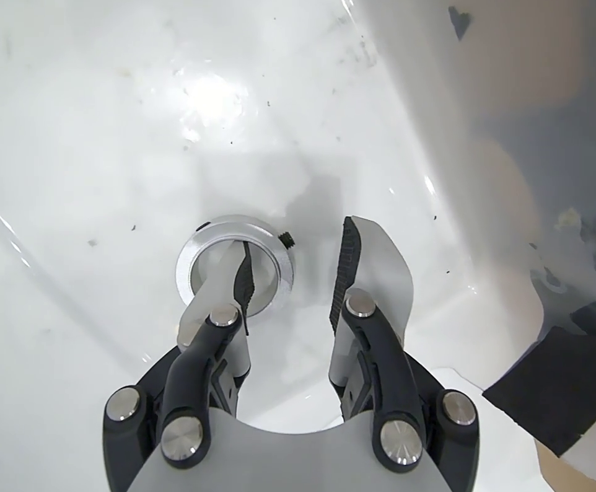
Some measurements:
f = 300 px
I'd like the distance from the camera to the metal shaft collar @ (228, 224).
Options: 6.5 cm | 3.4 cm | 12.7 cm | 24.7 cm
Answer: 12.7 cm
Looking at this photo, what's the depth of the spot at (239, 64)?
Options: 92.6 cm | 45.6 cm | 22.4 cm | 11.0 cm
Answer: 11.0 cm
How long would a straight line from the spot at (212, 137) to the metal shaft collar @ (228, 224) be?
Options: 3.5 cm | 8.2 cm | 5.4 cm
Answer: 3.5 cm
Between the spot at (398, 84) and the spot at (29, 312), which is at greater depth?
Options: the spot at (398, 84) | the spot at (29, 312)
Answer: the spot at (29, 312)
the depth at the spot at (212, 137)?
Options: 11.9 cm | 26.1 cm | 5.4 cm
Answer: 11.9 cm
